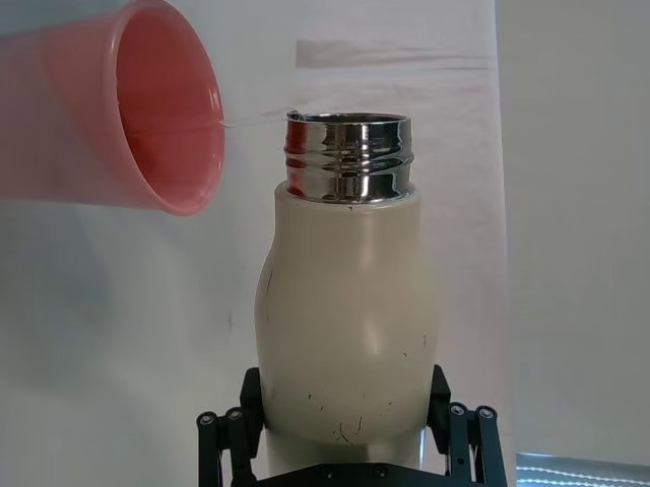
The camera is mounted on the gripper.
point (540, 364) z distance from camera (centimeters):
73.2
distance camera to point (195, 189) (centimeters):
15.2
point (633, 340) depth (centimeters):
69.6
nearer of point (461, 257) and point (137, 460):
point (137, 460)
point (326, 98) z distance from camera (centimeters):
64.1
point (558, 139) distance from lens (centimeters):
72.3
